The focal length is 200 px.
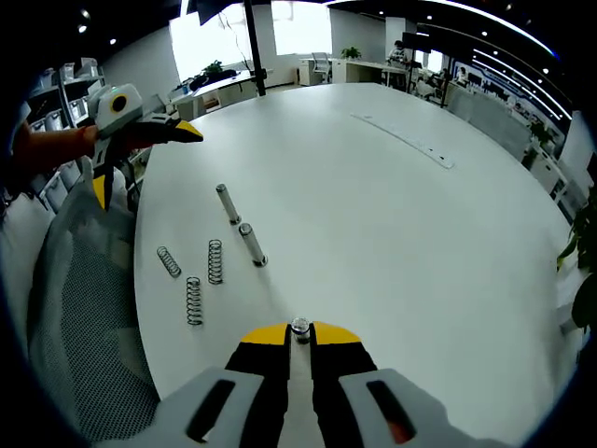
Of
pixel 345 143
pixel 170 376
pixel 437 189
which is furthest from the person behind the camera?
pixel 345 143

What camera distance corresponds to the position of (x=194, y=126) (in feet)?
1.783

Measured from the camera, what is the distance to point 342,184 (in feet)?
0.925

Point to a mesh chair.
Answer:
(83,355)

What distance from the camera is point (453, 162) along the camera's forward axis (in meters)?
0.323

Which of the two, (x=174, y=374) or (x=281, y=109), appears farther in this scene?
(x=281, y=109)

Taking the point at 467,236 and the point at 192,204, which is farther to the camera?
the point at 192,204

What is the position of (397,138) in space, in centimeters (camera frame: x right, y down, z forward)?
(22.2, -21.5, 37.9)

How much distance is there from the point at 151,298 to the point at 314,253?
0.214m

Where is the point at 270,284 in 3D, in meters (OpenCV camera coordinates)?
(-0.031, 0.053, 0.196)

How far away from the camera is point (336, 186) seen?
0.281 metres

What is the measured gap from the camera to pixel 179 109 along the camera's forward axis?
5.829 ft

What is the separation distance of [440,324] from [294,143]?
386mm

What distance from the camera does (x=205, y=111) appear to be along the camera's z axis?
1.987 meters

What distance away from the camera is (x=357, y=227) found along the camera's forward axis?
0.233m

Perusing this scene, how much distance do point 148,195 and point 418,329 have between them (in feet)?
1.620

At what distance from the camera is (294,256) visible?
0.215 meters

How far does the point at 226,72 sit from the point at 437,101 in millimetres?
3676
